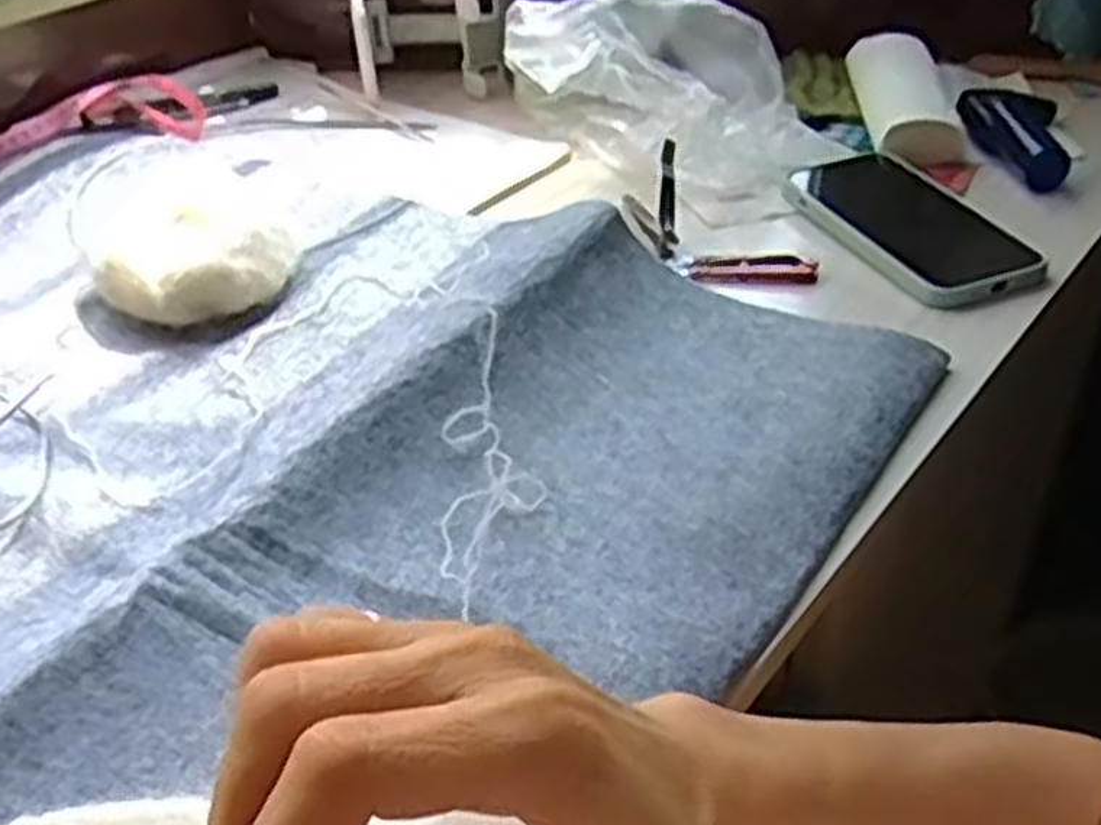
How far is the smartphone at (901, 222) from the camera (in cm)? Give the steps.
Edges: (813, 165), (1008, 296)
Real size across the line of sight ≈ 13.9 cm
Size in the image = sqrt((1008 - 813)^2 + (296 - 165)^2) = 235 px
Focal length ≈ 1100 px
Depth = focal length * real size / size in the image = 1100 * 13.9 / 235 = 65.1 cm
